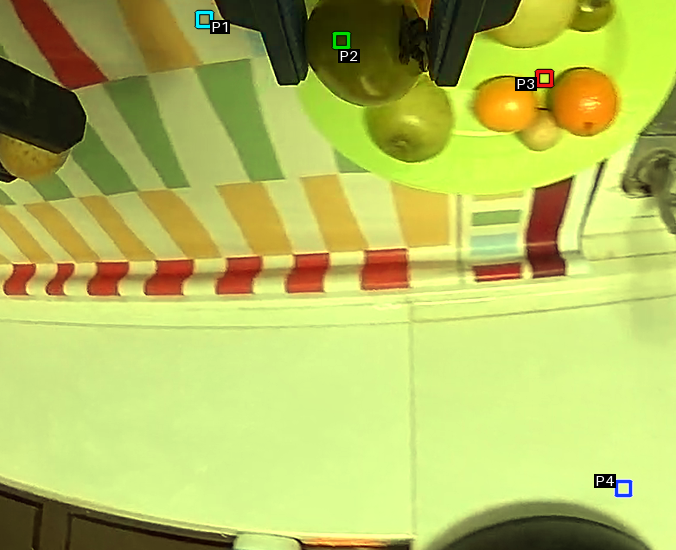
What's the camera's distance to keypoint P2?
10 centimeters
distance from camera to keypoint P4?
35 centimeters
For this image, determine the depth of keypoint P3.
28 centimeters
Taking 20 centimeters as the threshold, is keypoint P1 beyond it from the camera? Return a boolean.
true
